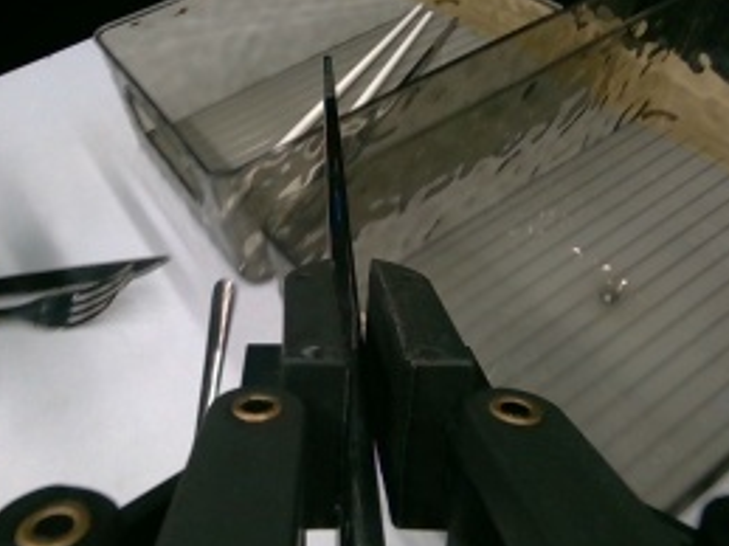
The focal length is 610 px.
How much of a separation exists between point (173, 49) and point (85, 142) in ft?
0.285

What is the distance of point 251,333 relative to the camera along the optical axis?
286 mm

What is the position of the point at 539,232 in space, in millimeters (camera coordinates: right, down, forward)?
(86, -20, 318)

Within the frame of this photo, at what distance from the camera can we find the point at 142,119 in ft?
1.069

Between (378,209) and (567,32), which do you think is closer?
(378,209)

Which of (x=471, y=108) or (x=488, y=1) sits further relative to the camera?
(x=488, y=1)

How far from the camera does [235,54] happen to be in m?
0.384

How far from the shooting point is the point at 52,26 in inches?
27.67

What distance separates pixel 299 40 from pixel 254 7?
4.4cm

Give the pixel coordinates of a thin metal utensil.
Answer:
[333, 167]

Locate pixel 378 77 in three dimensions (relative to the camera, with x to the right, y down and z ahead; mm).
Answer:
(8, -127, 401)

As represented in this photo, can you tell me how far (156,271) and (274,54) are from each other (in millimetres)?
178

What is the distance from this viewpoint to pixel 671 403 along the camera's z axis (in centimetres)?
26.0

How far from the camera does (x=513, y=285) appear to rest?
298 millimetres

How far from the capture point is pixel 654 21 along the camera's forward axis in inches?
12.21

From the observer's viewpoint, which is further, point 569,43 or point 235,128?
point 235,128

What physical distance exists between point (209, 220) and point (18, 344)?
114 mm

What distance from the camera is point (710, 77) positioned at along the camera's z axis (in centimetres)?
33.8
